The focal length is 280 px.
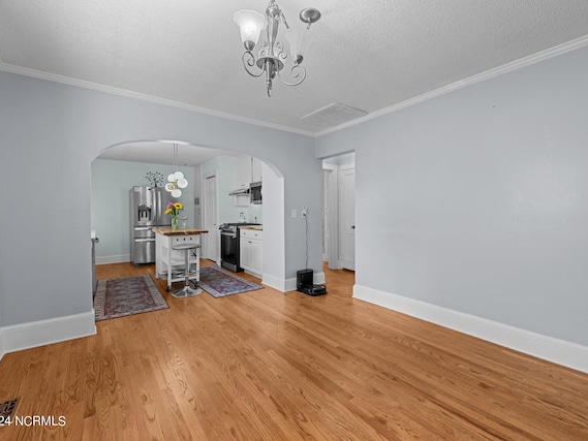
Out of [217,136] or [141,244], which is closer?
[217,136]

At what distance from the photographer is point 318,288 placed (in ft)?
14.1

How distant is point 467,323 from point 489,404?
1.14 meters

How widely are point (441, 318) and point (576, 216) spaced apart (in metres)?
1.54

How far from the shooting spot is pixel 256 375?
215 cm

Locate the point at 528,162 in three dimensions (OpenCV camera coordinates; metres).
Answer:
(2.10, -0.52, 2.39)

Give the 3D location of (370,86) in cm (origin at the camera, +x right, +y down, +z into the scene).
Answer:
(82, -143, 293)

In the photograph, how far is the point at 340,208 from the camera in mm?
6362

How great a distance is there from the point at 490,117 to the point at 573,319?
1.90 metres

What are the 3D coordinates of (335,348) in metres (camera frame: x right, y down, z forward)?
(0.39, 1.19, 2.55)

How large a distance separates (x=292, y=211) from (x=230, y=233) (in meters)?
2.05

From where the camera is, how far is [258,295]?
4174 mm

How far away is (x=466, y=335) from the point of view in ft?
9.06

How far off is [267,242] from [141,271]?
323cm

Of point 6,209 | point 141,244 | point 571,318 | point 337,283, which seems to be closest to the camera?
point 571,318

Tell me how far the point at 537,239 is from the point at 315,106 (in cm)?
272

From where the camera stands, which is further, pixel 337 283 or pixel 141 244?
pixel 141 244

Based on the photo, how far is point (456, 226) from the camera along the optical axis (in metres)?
2.90

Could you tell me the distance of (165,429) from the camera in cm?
163

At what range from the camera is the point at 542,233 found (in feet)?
7.65

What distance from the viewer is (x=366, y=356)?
239 cm

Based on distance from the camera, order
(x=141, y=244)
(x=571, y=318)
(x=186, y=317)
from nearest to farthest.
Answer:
(x=571, y=318) < (x=186, y=317) < (x=141, y=244)
